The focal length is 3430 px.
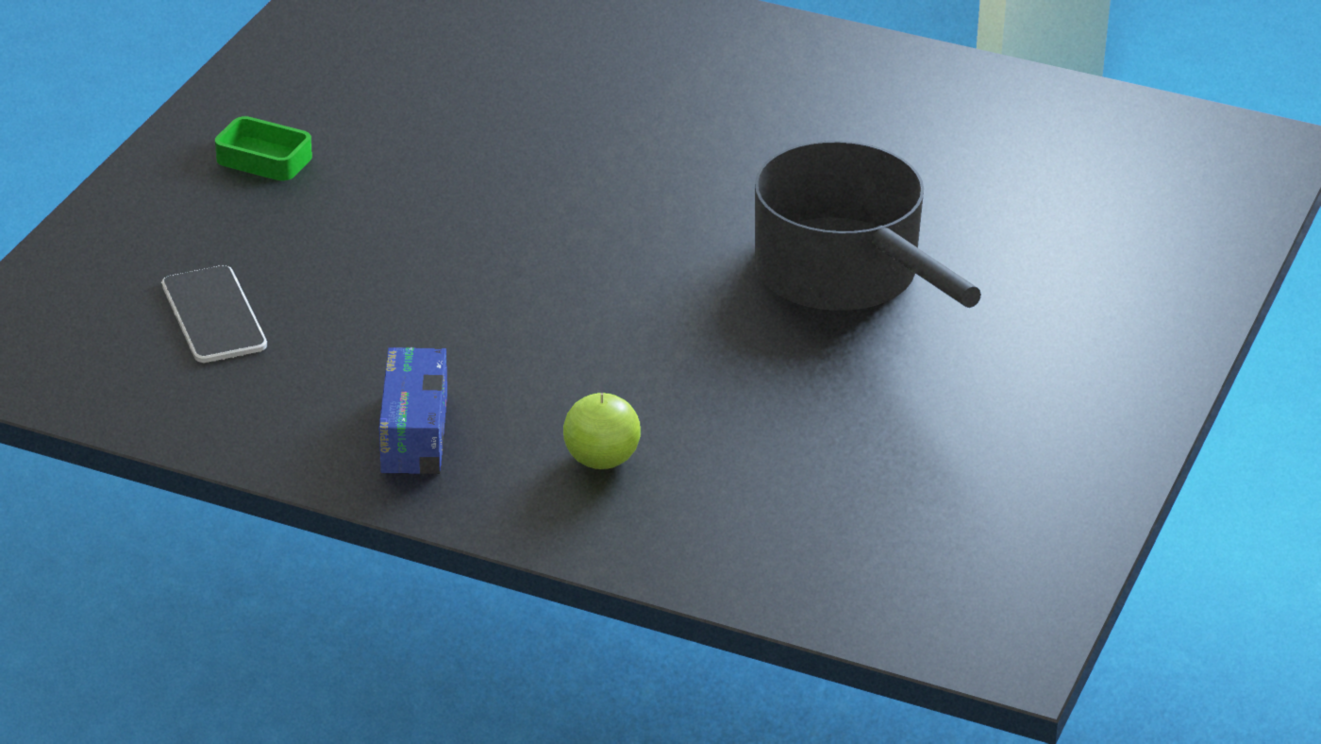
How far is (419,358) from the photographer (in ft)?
10.750

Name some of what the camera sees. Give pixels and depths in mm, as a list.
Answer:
- phone (213, 313): 3411 mm
- tray (263, 148): 3667 mm

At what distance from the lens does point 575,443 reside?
319.8cm

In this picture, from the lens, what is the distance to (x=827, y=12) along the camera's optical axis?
5262 mm

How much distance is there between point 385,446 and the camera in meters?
3.201

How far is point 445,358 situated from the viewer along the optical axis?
329.0 centimetres

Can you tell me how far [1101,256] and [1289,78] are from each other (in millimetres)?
1697

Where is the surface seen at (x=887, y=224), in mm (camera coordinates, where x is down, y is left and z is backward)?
(-153, -235, -3549)

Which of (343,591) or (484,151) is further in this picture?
(343,591)

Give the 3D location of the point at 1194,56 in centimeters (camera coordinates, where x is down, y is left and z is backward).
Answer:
(-47.5, -80.3, -517.2)

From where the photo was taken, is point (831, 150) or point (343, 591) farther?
point (343, 591)

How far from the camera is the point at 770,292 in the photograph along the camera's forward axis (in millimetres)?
3468

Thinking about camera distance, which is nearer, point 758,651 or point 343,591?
point 758,651

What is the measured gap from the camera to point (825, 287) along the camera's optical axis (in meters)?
3.428

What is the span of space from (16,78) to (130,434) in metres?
1.932

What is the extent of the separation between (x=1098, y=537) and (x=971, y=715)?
25.9 centimetres

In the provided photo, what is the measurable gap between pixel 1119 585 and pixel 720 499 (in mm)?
378

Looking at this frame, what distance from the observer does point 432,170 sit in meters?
3.642
